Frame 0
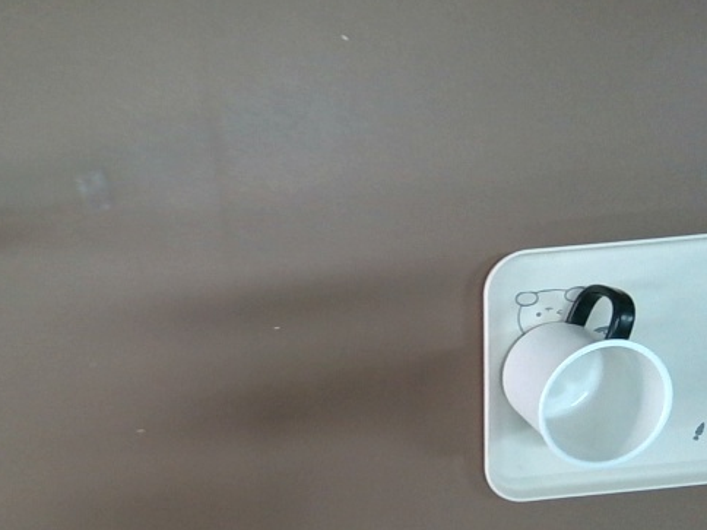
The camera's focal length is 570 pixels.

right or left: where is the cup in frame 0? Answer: right
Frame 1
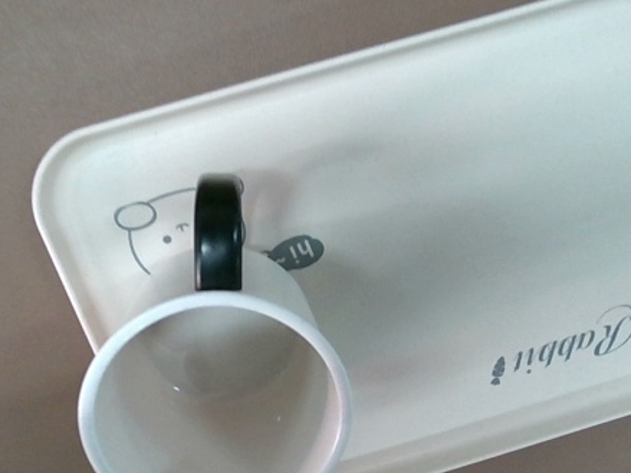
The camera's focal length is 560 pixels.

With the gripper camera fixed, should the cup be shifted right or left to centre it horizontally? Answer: right
